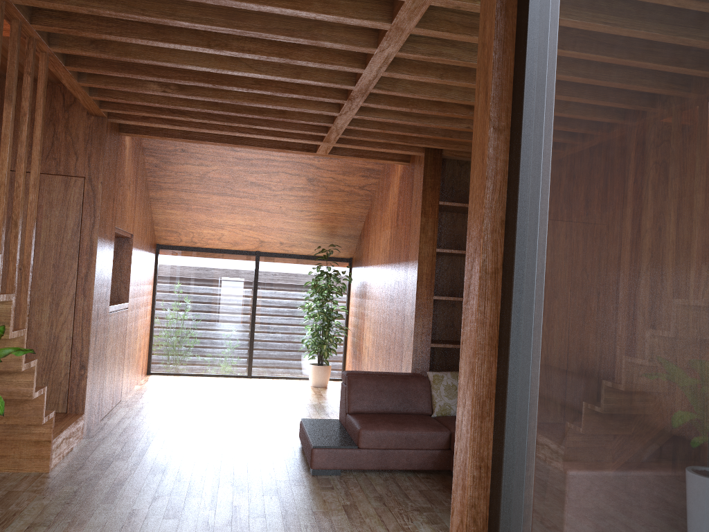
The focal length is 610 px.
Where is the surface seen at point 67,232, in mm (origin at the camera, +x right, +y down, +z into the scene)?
(-2102, -263, 4343)

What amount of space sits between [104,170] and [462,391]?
12.3ft

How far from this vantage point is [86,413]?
439cm

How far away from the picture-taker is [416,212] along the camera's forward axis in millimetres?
5000

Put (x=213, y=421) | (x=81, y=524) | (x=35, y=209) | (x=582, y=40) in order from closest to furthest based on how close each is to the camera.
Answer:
(x=582, y=40) → (x=81, y=524) → (x=35, y=209) → (x=213, y=421)

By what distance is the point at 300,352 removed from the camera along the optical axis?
767 centimetres

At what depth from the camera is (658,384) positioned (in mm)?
920

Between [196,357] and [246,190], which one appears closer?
[246,190]

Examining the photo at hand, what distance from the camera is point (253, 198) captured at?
6.70 m

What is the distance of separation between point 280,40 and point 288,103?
1.07m

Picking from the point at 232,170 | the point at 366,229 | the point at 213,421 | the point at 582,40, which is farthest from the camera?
the point at 366,229

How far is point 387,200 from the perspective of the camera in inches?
239

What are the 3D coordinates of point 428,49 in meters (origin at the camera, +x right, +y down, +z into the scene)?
(0.30, -1.03, 2.89)

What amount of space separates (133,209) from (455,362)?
3261 millimetres

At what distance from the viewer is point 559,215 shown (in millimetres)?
1246

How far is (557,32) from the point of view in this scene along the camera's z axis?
1.31 metres

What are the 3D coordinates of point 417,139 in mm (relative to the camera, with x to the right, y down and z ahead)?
(395, -977, 4615)

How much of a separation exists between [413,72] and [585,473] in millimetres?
2487

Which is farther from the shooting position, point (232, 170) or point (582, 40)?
point (232, 170)

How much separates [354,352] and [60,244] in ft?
12.1

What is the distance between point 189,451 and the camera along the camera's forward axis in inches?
165

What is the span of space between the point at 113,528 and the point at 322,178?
4282 millimetres

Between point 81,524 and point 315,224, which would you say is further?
point 315,224
